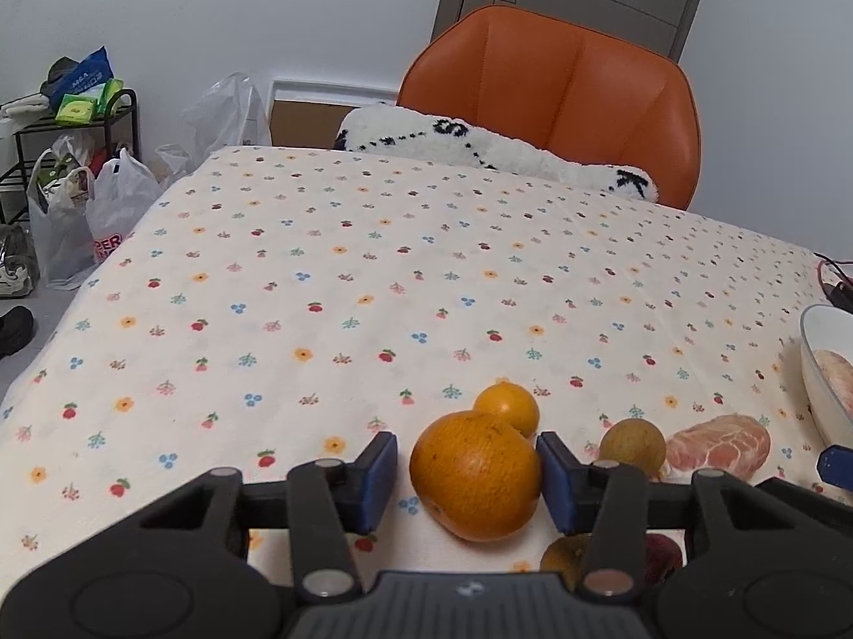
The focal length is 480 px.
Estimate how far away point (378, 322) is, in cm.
22.3
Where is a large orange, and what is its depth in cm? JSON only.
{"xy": [476, 479], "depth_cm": 12.8}
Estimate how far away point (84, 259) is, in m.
1.103
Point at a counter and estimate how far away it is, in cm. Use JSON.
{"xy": [347, 286], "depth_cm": 23.9}
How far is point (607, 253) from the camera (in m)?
0.340
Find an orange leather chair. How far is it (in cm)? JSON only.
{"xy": [553, 105], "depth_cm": 71.5}
